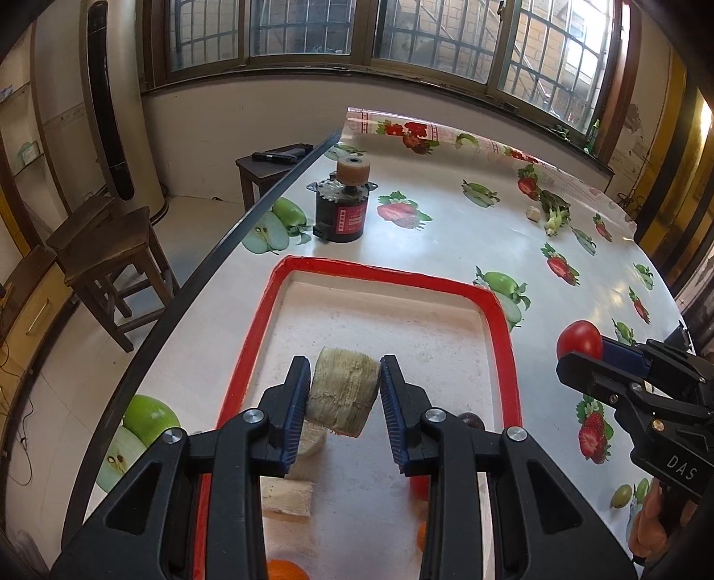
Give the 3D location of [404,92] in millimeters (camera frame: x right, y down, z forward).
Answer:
(274, -893, 968)

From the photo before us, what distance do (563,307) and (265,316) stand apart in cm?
35.3

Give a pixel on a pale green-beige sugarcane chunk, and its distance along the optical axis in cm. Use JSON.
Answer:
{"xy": [342, 396], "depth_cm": 10.2}

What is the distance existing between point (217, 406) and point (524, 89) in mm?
1686

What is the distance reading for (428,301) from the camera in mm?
253

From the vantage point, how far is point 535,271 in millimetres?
311

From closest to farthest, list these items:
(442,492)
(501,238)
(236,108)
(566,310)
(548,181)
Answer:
(442,492) < (566,310) < (501,238) < (548,181) < (236,108)

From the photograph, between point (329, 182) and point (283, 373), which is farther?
point (329, 182)

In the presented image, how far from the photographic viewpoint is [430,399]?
19.5 centimetres

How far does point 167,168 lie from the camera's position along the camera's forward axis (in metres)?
1.517

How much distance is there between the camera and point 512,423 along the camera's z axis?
0.163 metres

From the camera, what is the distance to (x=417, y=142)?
480 mm

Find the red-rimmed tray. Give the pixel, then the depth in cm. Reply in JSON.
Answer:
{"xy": [389, 272], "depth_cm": 24.0}

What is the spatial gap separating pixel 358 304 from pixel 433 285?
7.1cm

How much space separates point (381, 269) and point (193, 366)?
0.176 metres

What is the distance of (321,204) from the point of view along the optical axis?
279 mm

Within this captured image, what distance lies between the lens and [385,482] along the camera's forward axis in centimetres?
15.3

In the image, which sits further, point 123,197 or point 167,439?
point 123,197

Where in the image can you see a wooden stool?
[107,250]

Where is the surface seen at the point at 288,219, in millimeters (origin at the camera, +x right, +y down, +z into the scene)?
(-63, -84, 304)
